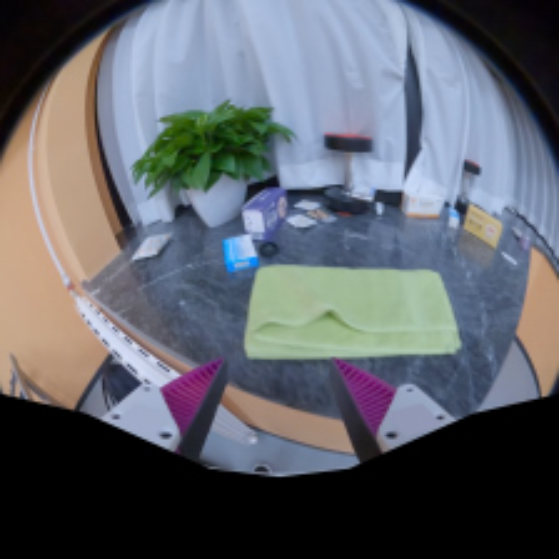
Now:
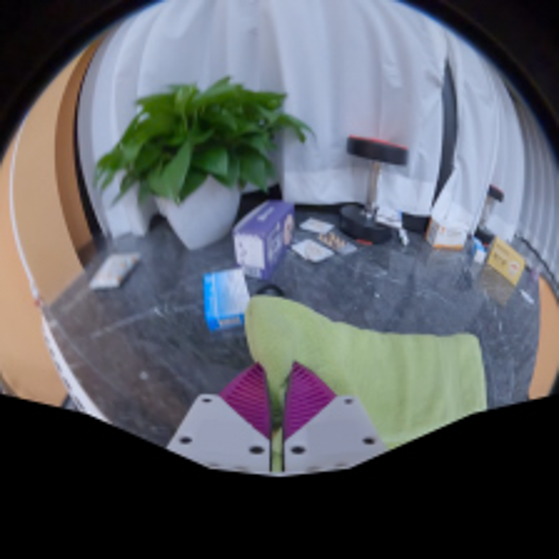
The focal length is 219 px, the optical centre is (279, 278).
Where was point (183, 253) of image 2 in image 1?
[205, 230]
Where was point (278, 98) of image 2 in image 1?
[266, 112]
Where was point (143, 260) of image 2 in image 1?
[174, 238]
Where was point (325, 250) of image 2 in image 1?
[311, 221]
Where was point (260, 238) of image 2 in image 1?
[260, 211]
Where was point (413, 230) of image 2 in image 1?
[388, 203]
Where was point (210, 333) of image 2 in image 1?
[229, 273]
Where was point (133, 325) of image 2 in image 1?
[172, 277]
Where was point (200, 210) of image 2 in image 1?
[218, 198]
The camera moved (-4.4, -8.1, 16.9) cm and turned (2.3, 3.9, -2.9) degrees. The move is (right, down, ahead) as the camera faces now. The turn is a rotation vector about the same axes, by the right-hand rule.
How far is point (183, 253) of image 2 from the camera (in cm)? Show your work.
Match in image 1: (205, 230)
Lens distortion: too large to triangulate
Depth by eye ~ 49.0 cm
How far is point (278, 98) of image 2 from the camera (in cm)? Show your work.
Match in image 1: (266, 112)
Lens distortion: too large to triangulate
Depth by eye ~ 35.9 cm
